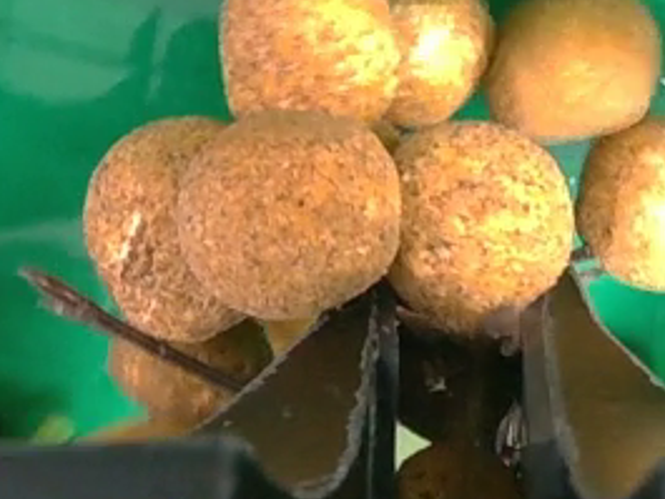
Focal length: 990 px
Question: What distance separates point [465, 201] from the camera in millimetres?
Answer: 112

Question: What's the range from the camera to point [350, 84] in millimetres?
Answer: 124

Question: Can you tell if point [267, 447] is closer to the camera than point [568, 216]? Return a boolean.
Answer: true

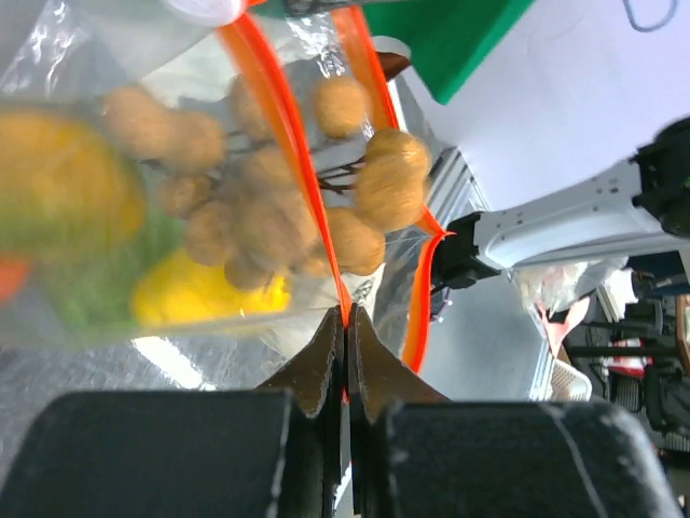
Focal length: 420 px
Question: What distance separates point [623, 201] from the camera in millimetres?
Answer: 392

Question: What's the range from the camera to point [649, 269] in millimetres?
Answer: 1316

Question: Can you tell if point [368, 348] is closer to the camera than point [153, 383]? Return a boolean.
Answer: true

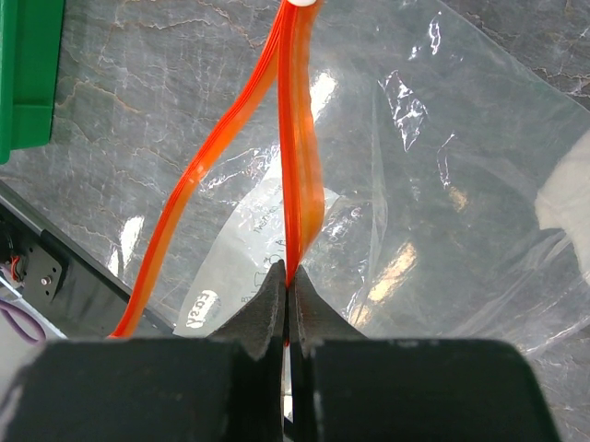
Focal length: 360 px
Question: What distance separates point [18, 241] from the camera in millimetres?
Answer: 437

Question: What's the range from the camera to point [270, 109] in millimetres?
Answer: 291

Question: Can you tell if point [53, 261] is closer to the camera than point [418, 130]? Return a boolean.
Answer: false

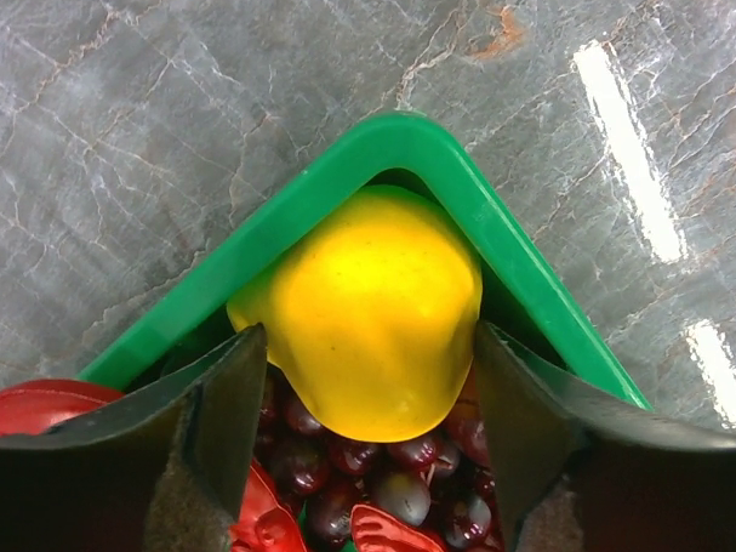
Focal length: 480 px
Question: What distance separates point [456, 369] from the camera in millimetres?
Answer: 135

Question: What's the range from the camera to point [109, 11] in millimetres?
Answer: 153

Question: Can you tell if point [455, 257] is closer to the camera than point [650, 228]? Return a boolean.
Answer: true

